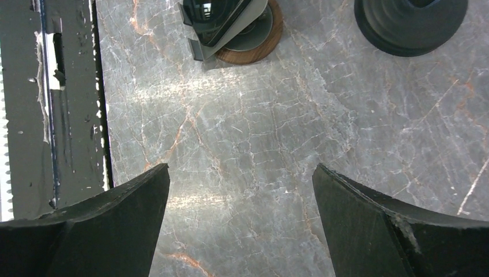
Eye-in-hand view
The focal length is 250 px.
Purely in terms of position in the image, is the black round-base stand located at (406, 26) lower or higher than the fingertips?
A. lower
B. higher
B
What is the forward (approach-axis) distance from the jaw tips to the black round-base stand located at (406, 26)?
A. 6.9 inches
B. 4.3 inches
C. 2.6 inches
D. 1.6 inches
A
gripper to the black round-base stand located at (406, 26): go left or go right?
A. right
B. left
A
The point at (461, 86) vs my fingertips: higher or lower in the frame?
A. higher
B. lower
A
